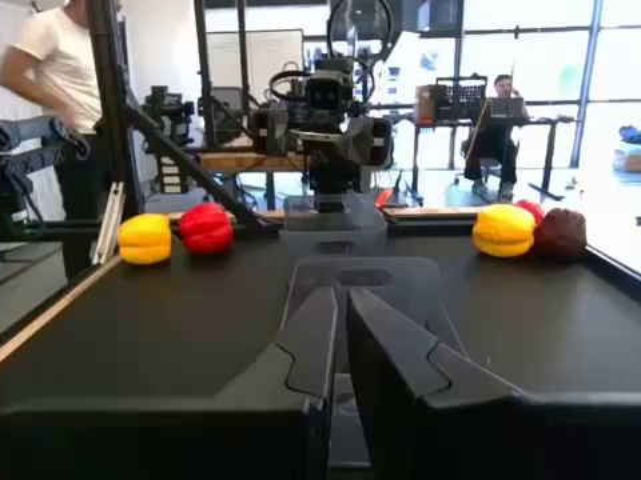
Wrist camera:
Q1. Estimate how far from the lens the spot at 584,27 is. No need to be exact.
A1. ~11 feet

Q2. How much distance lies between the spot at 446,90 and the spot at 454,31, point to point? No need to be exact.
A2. ~2 feet

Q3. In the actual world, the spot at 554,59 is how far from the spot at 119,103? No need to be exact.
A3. ~13 feet

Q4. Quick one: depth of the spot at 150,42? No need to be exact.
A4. ~11 feet

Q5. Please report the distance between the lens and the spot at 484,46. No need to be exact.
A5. ~12 feet

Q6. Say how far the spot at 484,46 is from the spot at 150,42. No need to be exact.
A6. ~9 feet

